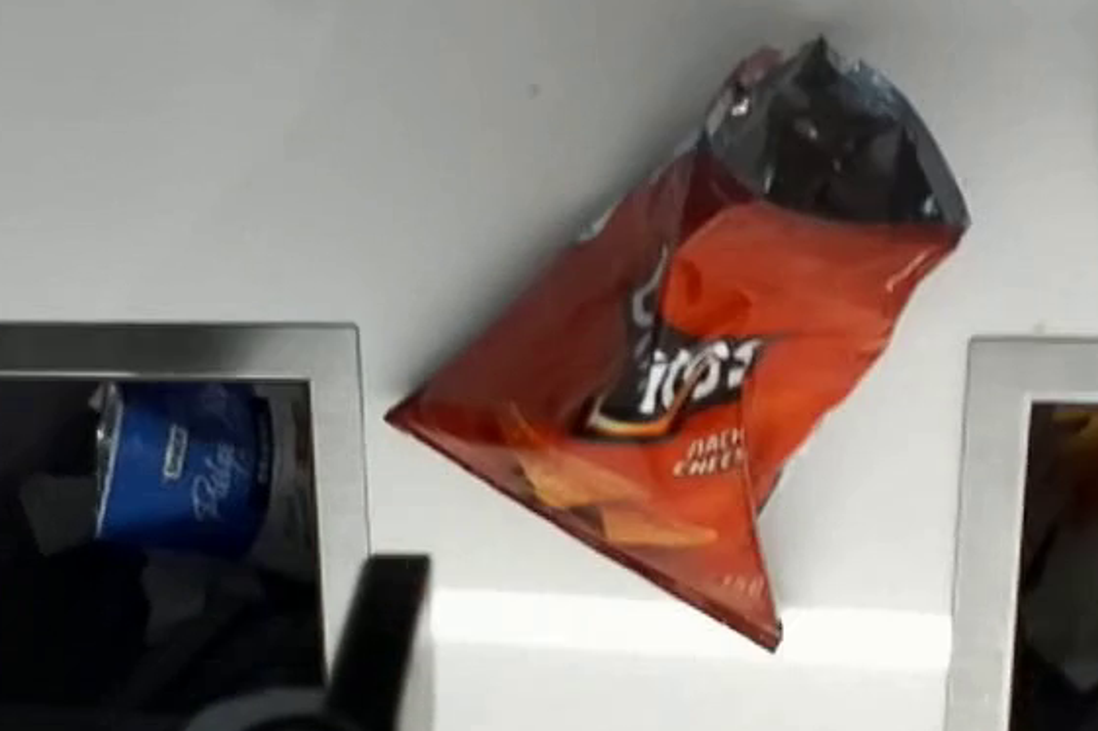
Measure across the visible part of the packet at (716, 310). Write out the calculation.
Real size ≈ 14.9 cm
Edges: (578, 536), (866, 69)
Size in pixels = √((866 − 578)² + (536 − 69)²) = 549 px
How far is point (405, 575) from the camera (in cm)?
15.1
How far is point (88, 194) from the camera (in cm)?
45.2
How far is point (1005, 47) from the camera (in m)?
0.389
